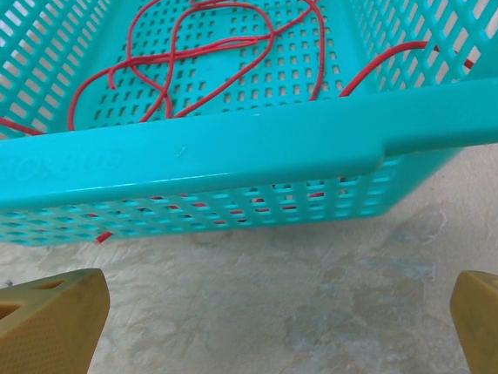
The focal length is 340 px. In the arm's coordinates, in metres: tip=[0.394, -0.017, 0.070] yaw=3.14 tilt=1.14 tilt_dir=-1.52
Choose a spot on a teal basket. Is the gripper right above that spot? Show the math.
Teal basket: pixel (264, 156)
Where the gripper would land: (279, 286)
Offset right in the image ≈ 0.003 m
Offset up in the image ≈ 0.007 m
Image right, in the arm's axes = (cos(yaw), sin(yaw)) = (cos(3.14), sin(3.14)) = (-1.000, 0.002)
Image up, in the arm's axes = (-sin(yaw), cos(yaw)) = (-0.002, -1.000)
Move = offset right * image right + offset up * image up = 0.003 * (-1.000, 0.002) + 0.007 * (-0.002, -1.000) = (-0.003, -0.007) m
Target = tip + move = (0.394, -0.017) + (-0.003, -0.007) = (0.391, -0.024) m
Distance to move = sqrt((-0.003)^2 + (-0.007)^2) = 0.008 m
Lined up (within 0.02 m)? 0.008 < 0.02, so yes
